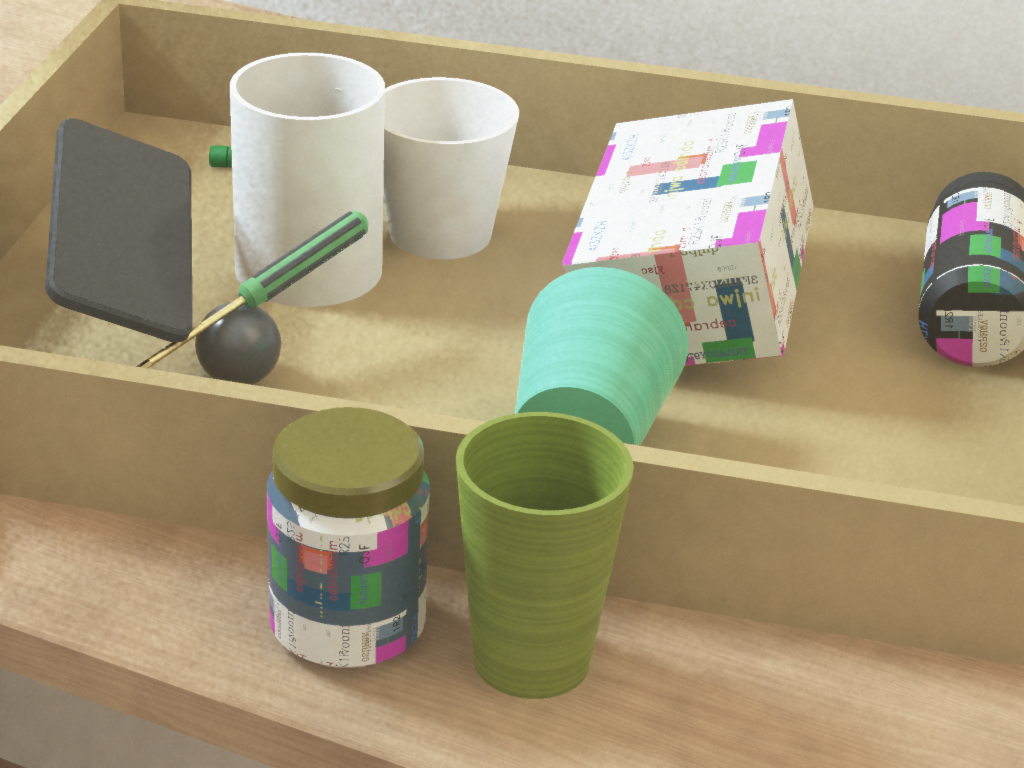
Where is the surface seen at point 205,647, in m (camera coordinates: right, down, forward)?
(-0.131, 0.113, 0.919)

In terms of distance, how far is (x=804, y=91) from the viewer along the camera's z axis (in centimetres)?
123.5

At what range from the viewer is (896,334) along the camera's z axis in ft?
3.784

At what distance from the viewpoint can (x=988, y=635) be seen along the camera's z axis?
0.928m

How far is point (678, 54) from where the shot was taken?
4.752 ft

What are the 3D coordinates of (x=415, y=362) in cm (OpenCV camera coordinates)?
(-5.0, -1.1, 110.9)

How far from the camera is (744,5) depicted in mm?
1410

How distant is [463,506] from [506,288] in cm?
33.0

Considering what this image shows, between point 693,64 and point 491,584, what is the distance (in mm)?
664

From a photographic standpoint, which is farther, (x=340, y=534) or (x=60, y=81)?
(x=60, y=81)

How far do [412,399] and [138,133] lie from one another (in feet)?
1.090

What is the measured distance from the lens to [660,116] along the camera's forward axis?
125.9 centimetres

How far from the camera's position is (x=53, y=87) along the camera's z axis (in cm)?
121.3

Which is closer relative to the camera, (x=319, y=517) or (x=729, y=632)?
(x=319, y=517)

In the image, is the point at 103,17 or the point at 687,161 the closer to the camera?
the point at 687,161

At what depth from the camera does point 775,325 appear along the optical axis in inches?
41.99

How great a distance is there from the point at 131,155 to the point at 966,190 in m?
0.450
